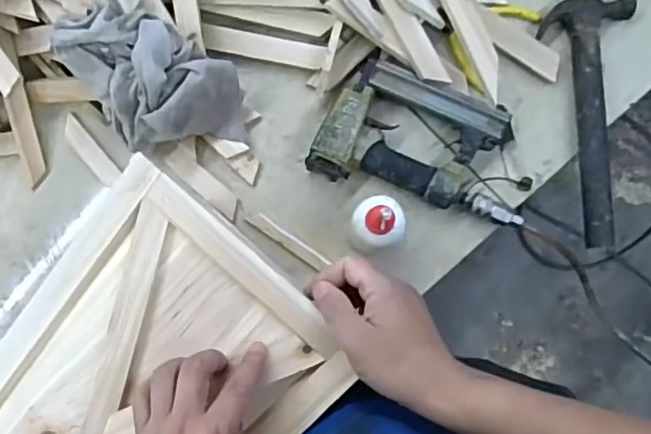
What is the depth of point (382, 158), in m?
0.622
